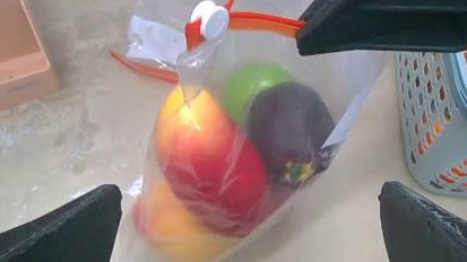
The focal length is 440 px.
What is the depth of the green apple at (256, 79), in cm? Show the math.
Physical span ≈ 3.8 cm
Endpoints: (223, 106), (277, 63)
Span in pixels = √((277 - 223)² + (106 - 63)²) = 69 px
Distance from the camera = focal length · physical span / span in pixels = 440 · 3.8 / 69 = 24.2 cm
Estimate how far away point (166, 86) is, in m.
0.499
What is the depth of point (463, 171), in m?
0.403
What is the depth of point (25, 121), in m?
0.457
